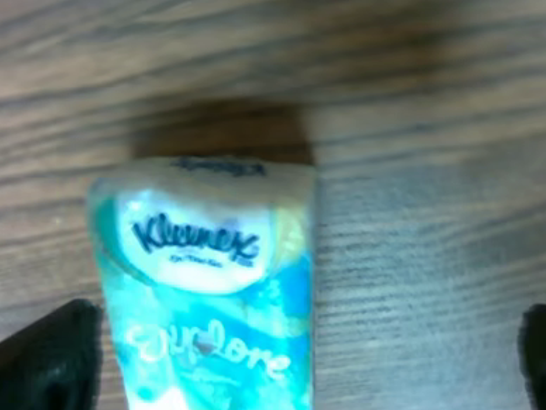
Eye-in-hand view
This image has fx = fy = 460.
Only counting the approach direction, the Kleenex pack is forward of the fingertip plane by 12 mm.
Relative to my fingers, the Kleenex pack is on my left.
